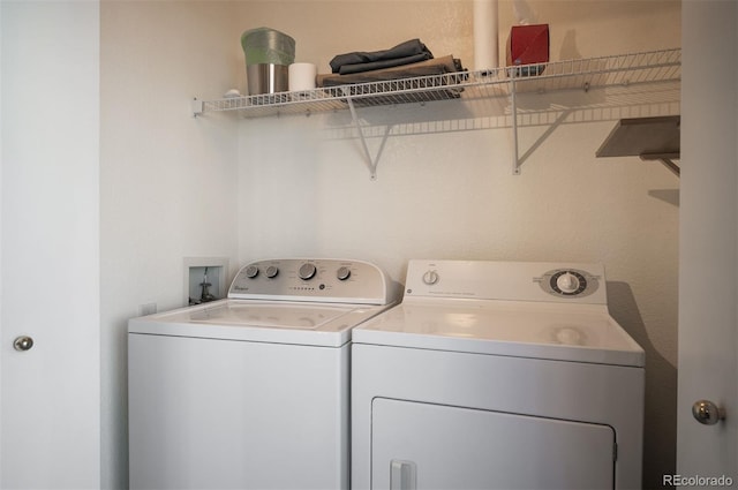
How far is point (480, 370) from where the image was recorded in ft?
3.36

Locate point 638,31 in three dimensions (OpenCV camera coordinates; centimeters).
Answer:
(99, -79, 159)

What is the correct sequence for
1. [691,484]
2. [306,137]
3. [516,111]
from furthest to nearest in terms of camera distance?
[306,137], [516,111], [691,484]

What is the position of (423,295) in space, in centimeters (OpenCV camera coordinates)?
(21, 19, 165)

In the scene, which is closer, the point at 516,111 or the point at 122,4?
the point at 122,4

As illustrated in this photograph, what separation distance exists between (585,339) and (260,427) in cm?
87

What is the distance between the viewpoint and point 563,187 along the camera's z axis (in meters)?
1.67

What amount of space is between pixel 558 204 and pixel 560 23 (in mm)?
702

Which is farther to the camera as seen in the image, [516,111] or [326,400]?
[516,111]

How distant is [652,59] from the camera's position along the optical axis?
1.54 metres

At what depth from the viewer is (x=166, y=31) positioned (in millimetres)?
1604

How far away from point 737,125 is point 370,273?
1.21 m

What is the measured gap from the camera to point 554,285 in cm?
151

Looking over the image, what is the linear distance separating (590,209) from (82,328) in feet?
5.65

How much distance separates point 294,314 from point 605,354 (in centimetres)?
92

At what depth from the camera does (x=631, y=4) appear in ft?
5.24

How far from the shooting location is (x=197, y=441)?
1.24 meters

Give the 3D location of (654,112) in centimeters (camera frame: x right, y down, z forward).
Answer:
(104, -48, 157)

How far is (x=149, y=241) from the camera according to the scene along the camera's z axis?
1.53 metres

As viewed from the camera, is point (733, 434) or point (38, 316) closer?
point (733, 434)

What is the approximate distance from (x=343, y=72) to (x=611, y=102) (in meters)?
1.02

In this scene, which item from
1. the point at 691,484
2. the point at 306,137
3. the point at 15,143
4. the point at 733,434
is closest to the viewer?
the point at 733,434

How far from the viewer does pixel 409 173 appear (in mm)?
1869
